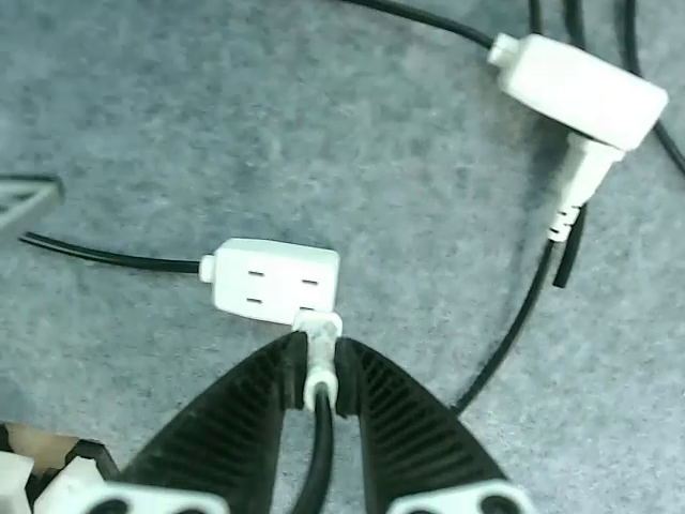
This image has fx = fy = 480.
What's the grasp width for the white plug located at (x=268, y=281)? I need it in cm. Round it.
approx. 3 cm
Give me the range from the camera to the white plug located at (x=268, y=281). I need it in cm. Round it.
approx. 19 cm
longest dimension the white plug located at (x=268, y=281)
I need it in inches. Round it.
approx. 2 in
